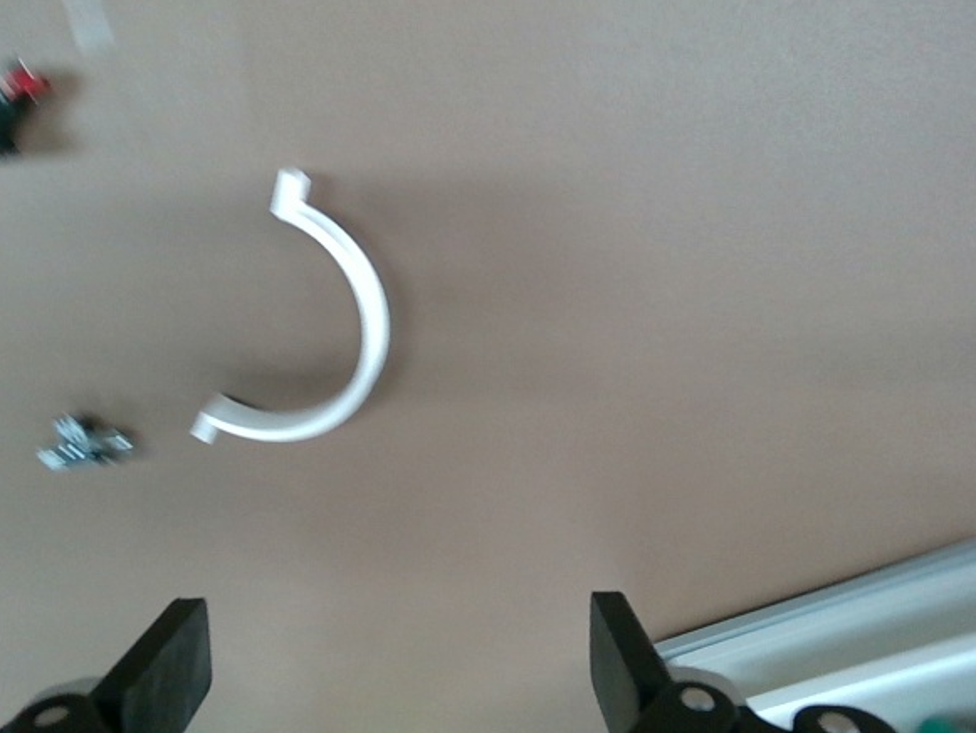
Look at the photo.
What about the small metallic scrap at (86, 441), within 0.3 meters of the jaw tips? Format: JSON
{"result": false}
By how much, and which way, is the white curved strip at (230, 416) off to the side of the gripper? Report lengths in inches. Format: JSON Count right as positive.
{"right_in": -5.3}
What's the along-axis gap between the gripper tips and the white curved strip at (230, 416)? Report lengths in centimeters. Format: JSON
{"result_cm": 28.1}
